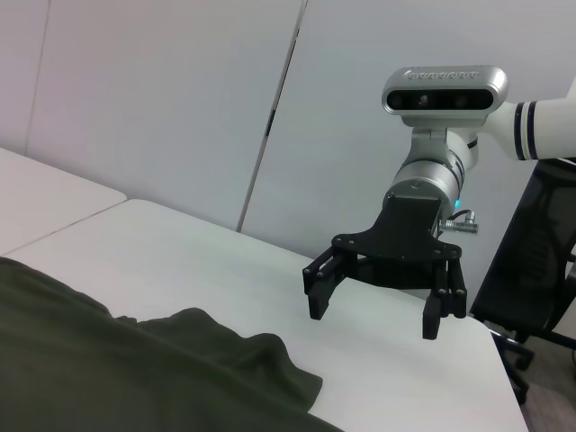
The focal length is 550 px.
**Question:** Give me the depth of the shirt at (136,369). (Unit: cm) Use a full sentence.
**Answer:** Measured from the camera, the shirt at (136,369) is 45.4 cm away.

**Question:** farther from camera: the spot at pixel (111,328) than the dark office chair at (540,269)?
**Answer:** No.

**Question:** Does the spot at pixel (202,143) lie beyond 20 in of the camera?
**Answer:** Yes.

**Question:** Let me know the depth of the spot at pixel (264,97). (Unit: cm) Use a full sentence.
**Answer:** From where the picture was taken, the spot at pixel (264,97) is about 77.9 cm away.

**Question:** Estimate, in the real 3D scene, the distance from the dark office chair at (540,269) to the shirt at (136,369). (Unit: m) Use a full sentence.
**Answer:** The dark office chair at (540,269) and the shirt at (136,369) are 1.210 m apart.

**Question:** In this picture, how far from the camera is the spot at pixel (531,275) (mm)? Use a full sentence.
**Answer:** From the lens, the spot at pixel (531,275) is about 1397 mm away.

